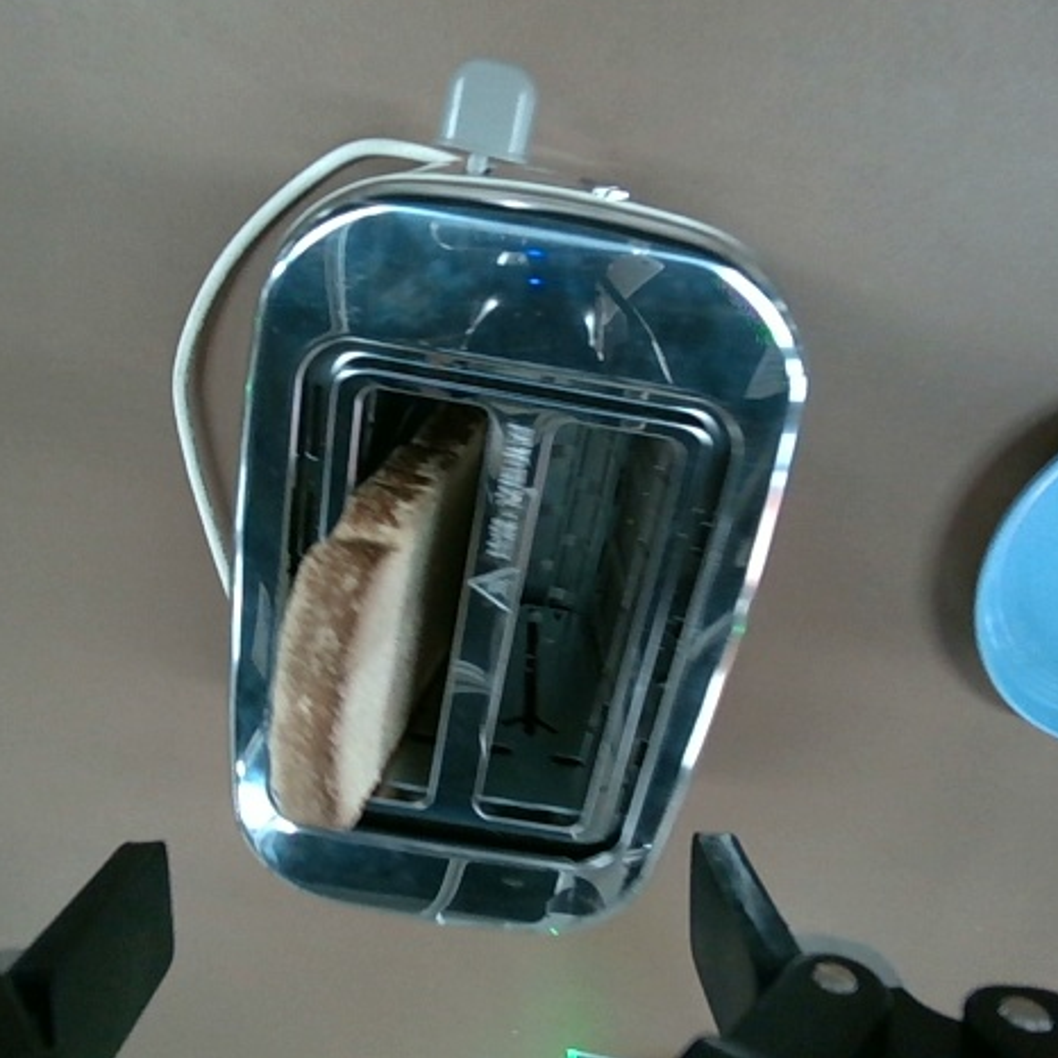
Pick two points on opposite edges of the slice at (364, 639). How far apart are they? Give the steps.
Actual span ~ 12.0 cm
Edges: (319, 825), (415, 437)
Span in pixels = sqrt((415 - 319)**2 + (825 - 437)**2) = 400 px
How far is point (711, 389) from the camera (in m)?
0.230
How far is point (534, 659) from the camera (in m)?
0.300
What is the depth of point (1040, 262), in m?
0.386
